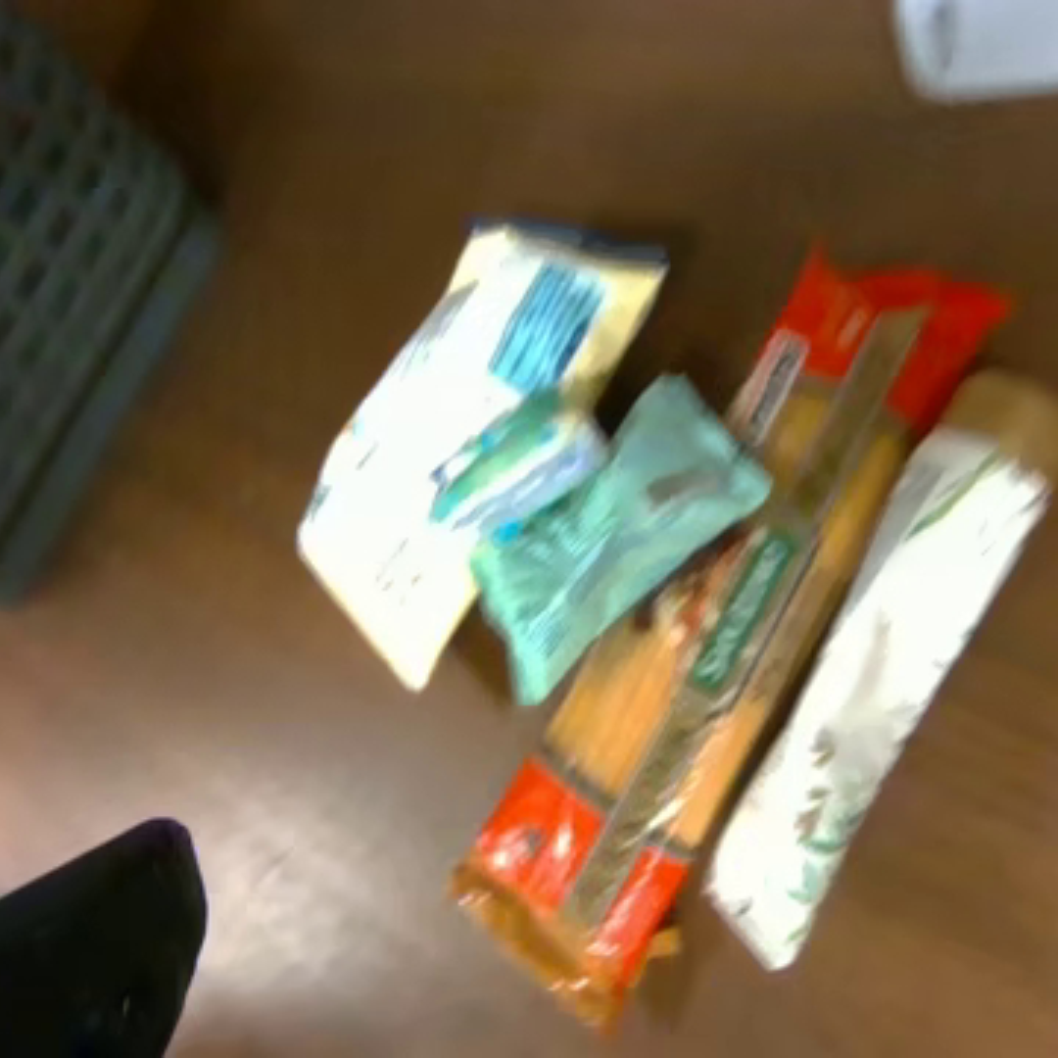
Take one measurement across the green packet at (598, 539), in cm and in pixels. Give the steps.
Real size ≈ 12.0 cm
Edge pixels: (498, 628), (725, 428)
Size in pixels = √((725 − 498)² + (628 − 428)²) = 303 px
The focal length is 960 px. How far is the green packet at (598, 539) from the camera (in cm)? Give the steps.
Depth = focal length × real size / size in pixels = 960 × 12.0 / 303 = 38.0 cm
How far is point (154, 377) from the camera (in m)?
0.669
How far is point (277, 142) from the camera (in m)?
0.703
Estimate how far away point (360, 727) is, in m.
0.475
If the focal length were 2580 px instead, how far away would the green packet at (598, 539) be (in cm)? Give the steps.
Depth = focal length × real size / size in pixels = 2580 × 12.0 / 303 = 102.2 cm
